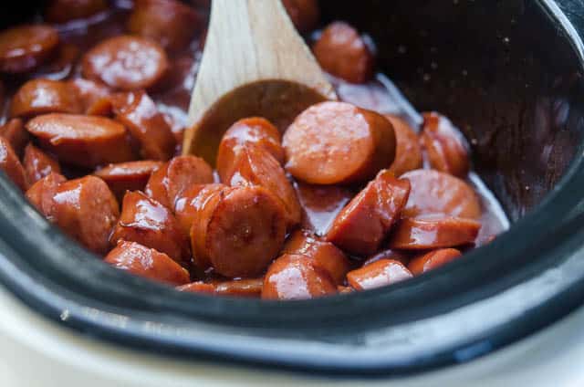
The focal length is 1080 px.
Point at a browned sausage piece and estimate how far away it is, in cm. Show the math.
Position in the image: (338, 144)
Edges: (284, 148), (394, 140)
Apparent span = √((394 - 284)² + (148 - 140)²) = 110 px
True span ≈ 3.6 cm
Depth = focal length · true span / apparent span = 1080 · 3.6 / 110 = 35.3 cm
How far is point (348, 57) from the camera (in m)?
0.417
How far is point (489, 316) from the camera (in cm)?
25.0
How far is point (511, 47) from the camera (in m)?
0.353
